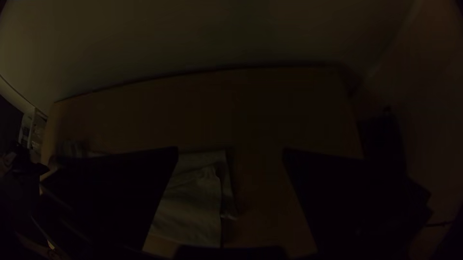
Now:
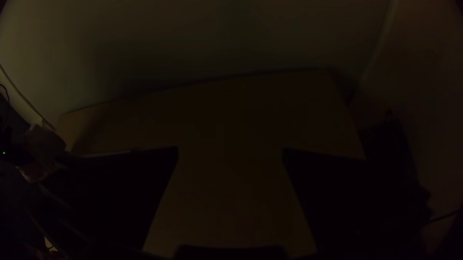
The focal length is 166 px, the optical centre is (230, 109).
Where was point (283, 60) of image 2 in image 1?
[290, 53]
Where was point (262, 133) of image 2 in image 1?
[263, 137]
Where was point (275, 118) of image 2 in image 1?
[278, 120]
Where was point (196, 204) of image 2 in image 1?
[193, 210]
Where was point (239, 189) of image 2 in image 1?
[237, 197]
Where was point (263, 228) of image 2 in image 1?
[259, 235]
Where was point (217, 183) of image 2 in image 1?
[215, 189]
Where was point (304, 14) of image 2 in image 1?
[321, 6]
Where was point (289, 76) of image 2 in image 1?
[295, 71]
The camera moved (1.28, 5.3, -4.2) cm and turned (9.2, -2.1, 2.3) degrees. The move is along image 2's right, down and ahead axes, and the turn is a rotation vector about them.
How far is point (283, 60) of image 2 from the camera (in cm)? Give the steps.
Match in image 1: (290, 53)
Lens distortion: too large to triangulate
Estimated depth ≈ 44.8 cm
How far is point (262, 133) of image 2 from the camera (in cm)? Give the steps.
Match in image 1: (263, 137)
Lens distortion: small
Without the rotation = (263, 137) rotated by (-9.2, 2.1, -2.3) degrees = (273, 164)
Shift in y = 164 − 133 = 31 px
Pixels from centre = 164 − 109 = 55 px
Depth = (focal length × move down − pixels from centre × move ahead) ÷ shift = (166 × 5.3 − 55 × (-4.2)) ÷ 31 = (879.8 − (-231)) ÷ 31 = 1110.8 ÷ 31 = 35.8 cm
